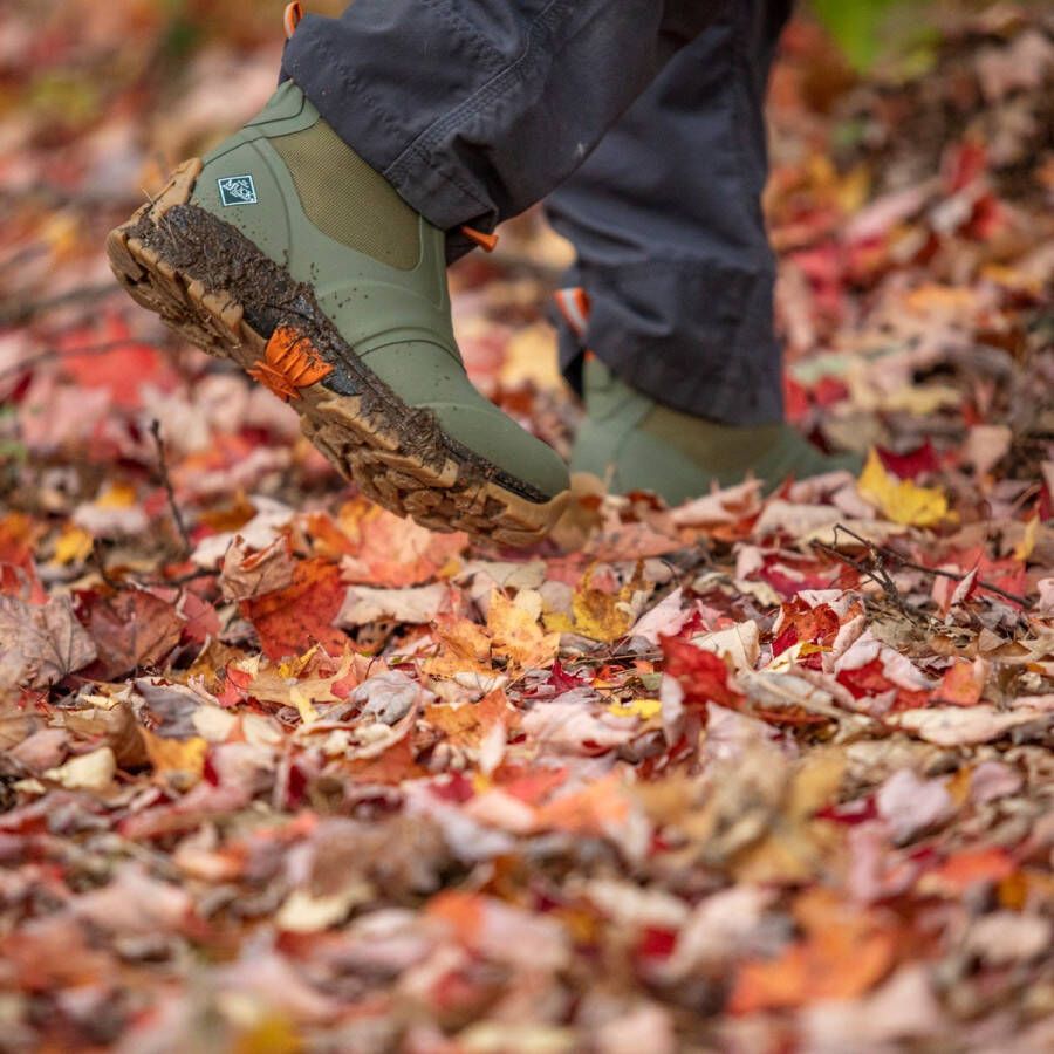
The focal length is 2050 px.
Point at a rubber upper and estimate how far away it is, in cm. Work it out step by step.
Pixel: (370, 295)
Opposite edges: (233, 137), (553, 495)
Apparent size = √((553 − 233)² + (495 − 137)²) = 480 px
Real size ≈ 27.3 cm
Distance from the camera = focal length × real size / apparent size = 2050 × 27.3 / 480 = 116.6 cm
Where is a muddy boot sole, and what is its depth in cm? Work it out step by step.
Pixel: (314, 369)
Opposite edges: (131, 218), (525, 545)
Apparent size = √((525 − 131)² + (545 − 218)²) = 512 px
Real size ≈ 29.0 cm
Distance from the camera = focal length × real size / apparent size = 2050 × 29.0 / 512 = 116.1 cm
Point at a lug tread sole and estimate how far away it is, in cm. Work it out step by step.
Pixel: (324, 408)
Opposite edges: (110, 232), (525, 545)
Apparent size = √((525 − 110)² + (545 − 232)²) = 520 px
Real size ≈ 29.8 cm
Distance from the camera = focal length × real size / apparent size = 2050 × 29.8 / 520 = 117.5 cm
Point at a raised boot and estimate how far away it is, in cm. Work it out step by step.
Pixel: (336, 320)
Opposite edges: (192, 162), (536, 538)
Apparent size = √((536 − 192)² + (538 − 162)²) = 510 px
Real size ≈ 28.9 cm
Distance from the camera = focal length × real size / apparent size = 2050 × 28.9 / 510 = 116.2 cm
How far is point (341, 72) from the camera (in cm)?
112.5
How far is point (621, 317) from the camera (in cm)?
137.3
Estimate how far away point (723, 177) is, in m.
1.38
